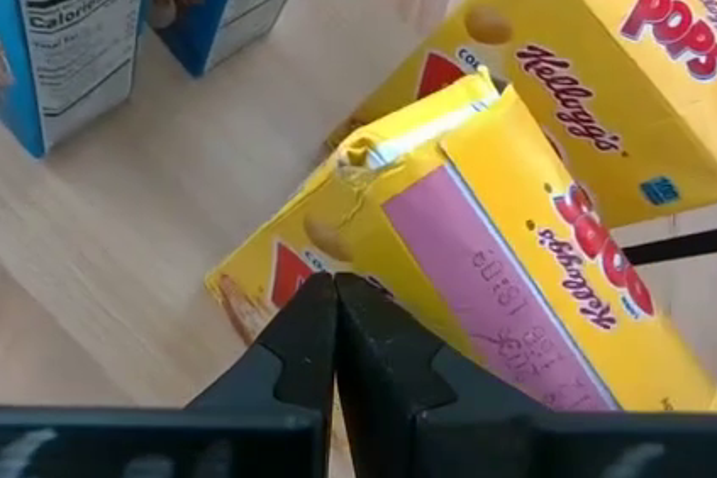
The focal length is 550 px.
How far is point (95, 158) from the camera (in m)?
0.20
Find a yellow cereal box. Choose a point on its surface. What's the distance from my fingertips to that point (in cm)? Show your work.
Where the fingertips would meet: at (339, 301), depth ≈ 11.0 cm
Yellow cereal box: at (602, 22), depth ≈ 11.6 cm
Forward = object depth − fingertip depth = 11.6 − 11.0 = 0.6 cm
Right of the fingertips ≈ 5.7 cm
Down from the fingertips ≈ -5.8 cm
Distance = √(forward² + right² + down²) = √(0.6² + 5.7² + (-5.8)²) = 8.2 cm
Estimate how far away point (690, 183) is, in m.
0.12
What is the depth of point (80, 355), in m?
0.22
